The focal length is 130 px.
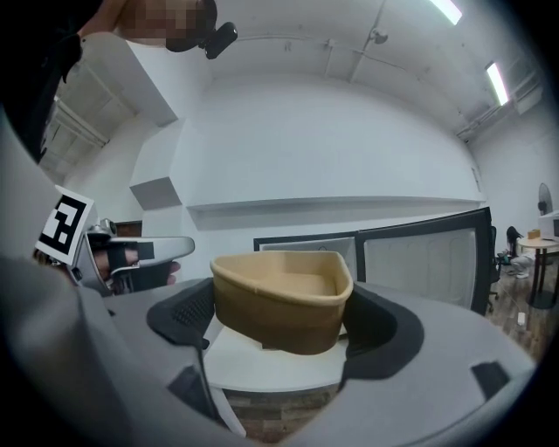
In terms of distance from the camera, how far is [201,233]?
92.1 centimetres

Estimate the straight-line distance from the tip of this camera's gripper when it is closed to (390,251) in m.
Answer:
0.431

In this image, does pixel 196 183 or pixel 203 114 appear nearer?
pixel 196 183

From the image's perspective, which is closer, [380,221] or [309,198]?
[309,198]

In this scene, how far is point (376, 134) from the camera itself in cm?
95.7

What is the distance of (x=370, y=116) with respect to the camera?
3.281 ft

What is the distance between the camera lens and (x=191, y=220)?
83.5 cm

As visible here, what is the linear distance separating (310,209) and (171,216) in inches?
38.67

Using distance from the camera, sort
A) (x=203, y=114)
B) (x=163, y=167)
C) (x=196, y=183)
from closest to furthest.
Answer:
(x=163, y=167) → (x=196, y=183) → (x=203, y=114)

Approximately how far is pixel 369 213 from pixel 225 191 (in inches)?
45.28

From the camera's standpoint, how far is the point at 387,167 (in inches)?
35.29

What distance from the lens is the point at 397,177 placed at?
0.886 metres

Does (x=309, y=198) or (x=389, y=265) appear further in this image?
(x=309, y=198)

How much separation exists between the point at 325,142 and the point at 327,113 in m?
0.393

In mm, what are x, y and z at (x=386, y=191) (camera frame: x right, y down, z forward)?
(832, -229, 856)

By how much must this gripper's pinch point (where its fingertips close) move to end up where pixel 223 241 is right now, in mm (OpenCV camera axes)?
(-412, 99, 814)

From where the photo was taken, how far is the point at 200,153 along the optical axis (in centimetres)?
85.4

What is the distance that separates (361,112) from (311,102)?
541 millimetres

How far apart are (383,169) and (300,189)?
2.507ft

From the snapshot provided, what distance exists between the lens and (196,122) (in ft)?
2.980

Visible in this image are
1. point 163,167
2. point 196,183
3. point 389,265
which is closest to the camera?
point 389,265

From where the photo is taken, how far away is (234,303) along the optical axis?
0.218 ft

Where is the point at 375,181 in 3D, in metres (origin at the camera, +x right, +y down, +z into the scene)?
(0.731, -0.306, 0.865)

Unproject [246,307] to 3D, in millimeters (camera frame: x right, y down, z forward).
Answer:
(-18, 48, 63)

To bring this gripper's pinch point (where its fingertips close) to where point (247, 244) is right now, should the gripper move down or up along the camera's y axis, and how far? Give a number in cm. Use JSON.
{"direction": "down", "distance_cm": 12.0}

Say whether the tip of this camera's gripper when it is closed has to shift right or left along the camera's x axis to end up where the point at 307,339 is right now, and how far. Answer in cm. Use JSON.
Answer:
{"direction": "right", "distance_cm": 2.1}

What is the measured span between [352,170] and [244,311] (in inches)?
41.89
